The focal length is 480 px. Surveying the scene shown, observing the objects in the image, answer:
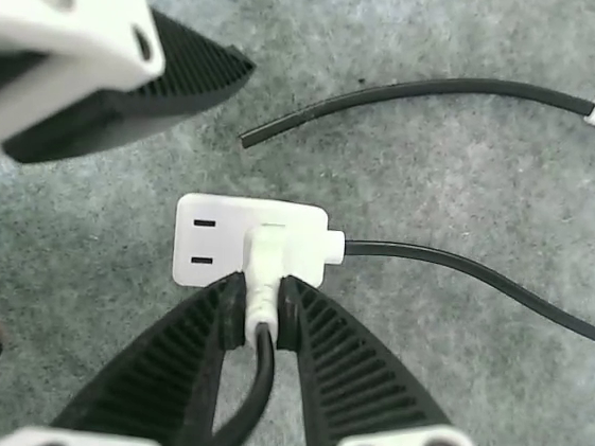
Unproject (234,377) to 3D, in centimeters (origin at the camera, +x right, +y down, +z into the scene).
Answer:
(-2.3, 5.6, 17.4)

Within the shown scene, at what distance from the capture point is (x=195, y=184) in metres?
0.17

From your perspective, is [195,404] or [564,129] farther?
[564,129]

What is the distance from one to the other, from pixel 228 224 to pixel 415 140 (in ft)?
0.24

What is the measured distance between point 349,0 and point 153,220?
0.10 metres

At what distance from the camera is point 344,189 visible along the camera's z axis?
0.559 ft

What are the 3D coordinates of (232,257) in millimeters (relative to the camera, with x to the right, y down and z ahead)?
(-21, 11, 154)

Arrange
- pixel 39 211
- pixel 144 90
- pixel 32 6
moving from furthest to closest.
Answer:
pixel 39 211, pixel 144 90, pixel 32 6

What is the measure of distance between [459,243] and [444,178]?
0.96 inches

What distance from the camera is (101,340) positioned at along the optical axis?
0.555 ft

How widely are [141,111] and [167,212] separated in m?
0.10

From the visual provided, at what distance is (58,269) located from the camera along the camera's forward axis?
6.50 inches

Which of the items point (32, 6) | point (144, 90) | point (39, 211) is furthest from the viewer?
point (39, 211)

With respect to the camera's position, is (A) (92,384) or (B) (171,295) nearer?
(A) (92,384)

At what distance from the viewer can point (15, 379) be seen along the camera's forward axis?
0.552ft

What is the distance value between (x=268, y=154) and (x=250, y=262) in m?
0.04

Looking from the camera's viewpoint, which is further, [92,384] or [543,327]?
[543,327]

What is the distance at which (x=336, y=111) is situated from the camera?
0.549ft

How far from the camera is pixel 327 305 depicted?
11.8 cm

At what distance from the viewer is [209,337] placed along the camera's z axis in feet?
0.34

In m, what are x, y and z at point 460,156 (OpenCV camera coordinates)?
(0.059, -0.024, 0.173)

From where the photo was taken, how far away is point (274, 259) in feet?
0.47

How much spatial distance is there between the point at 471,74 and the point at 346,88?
4.5 cm
